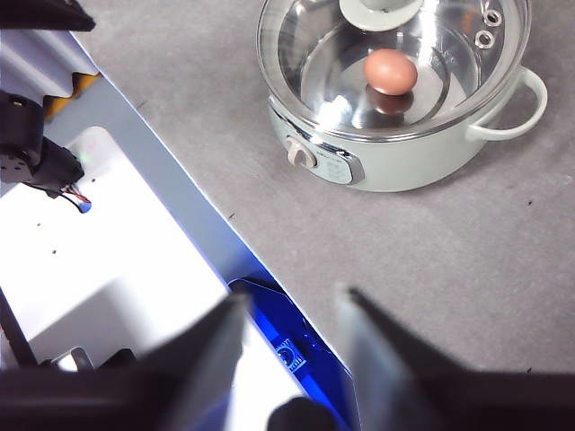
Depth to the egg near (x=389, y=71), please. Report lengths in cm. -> It's 41.5 cm away.
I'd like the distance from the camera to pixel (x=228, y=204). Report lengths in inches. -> I'd say 19.3 in.
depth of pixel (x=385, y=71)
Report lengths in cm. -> It's 41.7 cm away.
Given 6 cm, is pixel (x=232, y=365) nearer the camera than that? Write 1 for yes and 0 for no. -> 0
